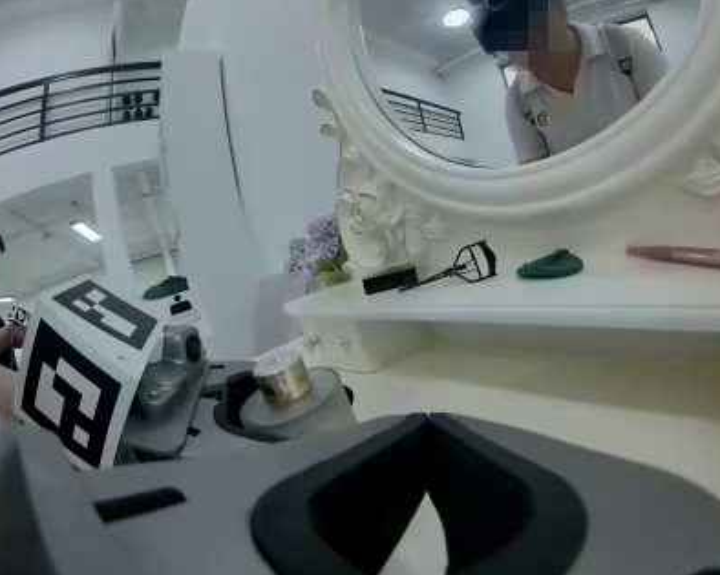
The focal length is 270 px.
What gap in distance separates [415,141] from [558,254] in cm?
22.2

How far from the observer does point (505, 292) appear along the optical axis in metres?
0.178

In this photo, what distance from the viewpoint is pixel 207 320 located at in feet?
3.321

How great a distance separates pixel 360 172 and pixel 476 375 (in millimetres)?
310

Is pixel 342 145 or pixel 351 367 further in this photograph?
pixel 342 145

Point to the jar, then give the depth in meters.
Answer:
(278,382), 0.156 meters

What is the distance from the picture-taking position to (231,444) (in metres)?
0.122

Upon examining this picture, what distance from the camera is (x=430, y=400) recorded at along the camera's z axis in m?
0.236

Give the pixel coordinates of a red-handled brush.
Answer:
[695, 260]

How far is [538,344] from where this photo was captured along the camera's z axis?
0.777ft

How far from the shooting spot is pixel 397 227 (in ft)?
1.192

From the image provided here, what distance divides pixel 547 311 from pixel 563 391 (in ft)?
0.320

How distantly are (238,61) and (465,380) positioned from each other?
1.310 m

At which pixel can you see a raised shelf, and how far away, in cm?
(658, 300), 8.8 cm

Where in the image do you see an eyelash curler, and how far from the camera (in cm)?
(463,267), 24.0 cm

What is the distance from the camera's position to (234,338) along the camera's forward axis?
1.059m

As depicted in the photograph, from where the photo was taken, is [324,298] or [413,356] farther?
[324,298]

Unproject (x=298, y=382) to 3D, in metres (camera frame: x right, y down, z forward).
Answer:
(-0.036, 0.055, 0.159)

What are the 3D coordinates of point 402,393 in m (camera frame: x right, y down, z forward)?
(0.040, 0.106, 0.264)

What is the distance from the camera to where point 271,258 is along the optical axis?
1.014m
